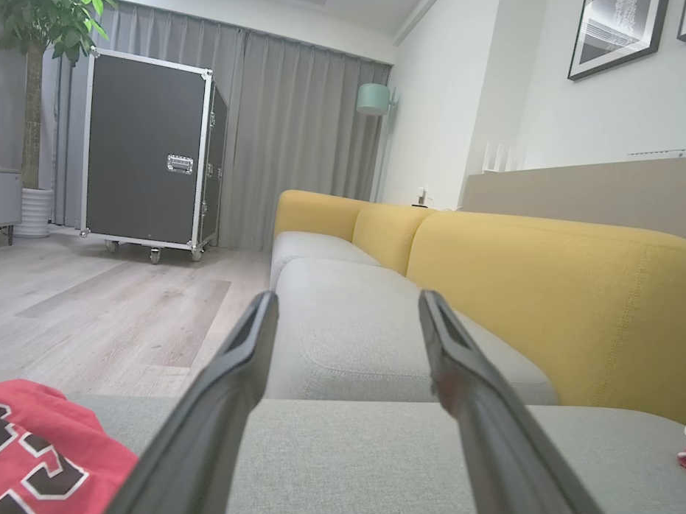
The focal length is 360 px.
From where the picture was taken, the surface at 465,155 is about 198 centimeters away.
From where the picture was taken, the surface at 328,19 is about 346 centimeters away.
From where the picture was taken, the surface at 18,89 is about 263 centimeters away.
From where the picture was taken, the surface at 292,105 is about 354 centimeters away.
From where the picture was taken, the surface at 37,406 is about 26 centimeters away.
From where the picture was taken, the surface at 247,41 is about 340 centimeters away.
